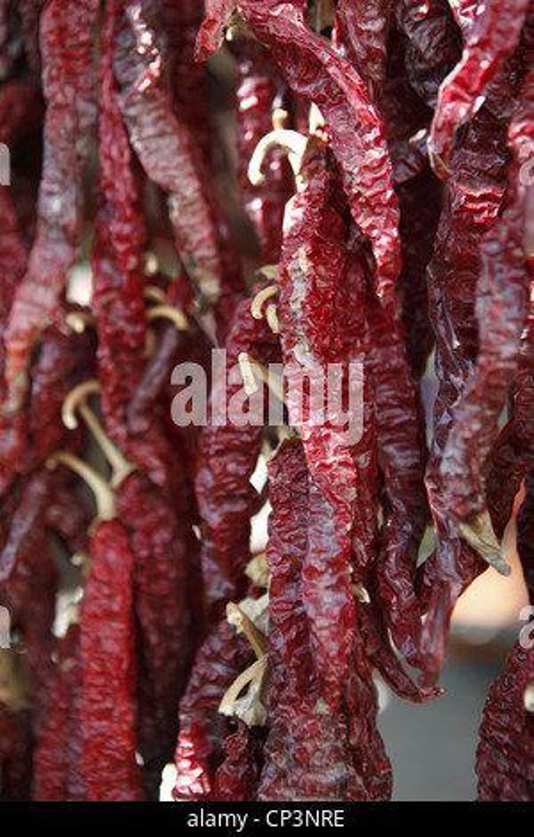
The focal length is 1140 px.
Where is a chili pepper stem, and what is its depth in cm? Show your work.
Pixel: (95, 430)
Opposite edges: (72, 390), (125, 478)
Apparent span = √((125 − 72)² + (478 − 390)²) = 103 px
True span ≈ 3.8 cm
Depth = focal length × true span ÷ apparent span = 1140 × 3.8 ÷ 103 = 42.1 cm
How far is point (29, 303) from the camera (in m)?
0.40
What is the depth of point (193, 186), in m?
0.39
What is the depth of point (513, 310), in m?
0.30
